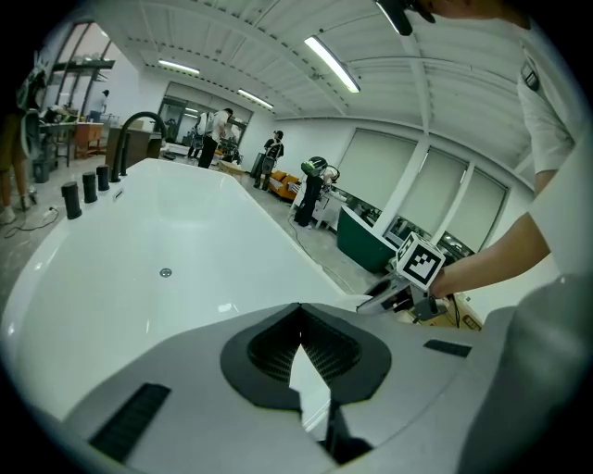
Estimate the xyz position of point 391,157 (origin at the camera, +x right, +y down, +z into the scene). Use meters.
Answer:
(1.928, -1.620, 2.327)

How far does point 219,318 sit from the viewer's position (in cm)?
53.1

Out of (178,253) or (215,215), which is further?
(215,215)

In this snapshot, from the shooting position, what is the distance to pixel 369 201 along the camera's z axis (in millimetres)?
2695

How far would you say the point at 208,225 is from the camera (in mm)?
1050

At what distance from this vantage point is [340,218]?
2.296 metres

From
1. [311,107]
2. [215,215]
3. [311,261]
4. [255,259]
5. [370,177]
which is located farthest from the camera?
[311,107]

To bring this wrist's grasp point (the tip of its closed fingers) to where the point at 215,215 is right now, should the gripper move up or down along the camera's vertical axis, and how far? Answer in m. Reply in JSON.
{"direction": "up", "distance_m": 0.231}

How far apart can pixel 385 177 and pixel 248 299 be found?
3117 mm

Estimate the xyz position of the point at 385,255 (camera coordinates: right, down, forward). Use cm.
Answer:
(127.6, 28.0, 181.2)

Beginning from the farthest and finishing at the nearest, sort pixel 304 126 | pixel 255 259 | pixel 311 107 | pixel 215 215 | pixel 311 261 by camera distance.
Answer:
pixel 304 126 → pixel 311 107 → pixel 215 215 → pixel 255 259 → pixel 311 261

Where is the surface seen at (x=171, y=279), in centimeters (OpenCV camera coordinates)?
(-64.1, 21.8, 55.7)

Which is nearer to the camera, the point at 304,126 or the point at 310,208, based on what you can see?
the point at 310,208

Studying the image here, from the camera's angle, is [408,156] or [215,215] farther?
[408,156]

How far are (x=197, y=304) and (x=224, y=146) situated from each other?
5848 millimetres

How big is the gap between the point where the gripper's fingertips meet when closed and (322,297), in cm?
31.3

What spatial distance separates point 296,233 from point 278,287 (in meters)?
1.623

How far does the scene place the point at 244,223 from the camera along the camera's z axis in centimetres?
73.6

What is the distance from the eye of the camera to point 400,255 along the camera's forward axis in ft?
0.751

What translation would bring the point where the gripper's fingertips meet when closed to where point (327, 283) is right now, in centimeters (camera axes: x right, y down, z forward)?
(7.9, 8.4, 27.9)

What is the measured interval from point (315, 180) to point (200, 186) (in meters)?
1.616

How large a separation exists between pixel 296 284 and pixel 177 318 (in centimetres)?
53.5

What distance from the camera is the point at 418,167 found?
188.0 cm

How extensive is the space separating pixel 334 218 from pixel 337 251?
0.987 metres

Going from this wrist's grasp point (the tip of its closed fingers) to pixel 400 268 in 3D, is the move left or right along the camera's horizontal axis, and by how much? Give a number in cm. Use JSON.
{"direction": "right", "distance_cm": 16.5}

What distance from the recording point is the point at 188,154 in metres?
3.527

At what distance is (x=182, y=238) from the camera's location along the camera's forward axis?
2.668ft
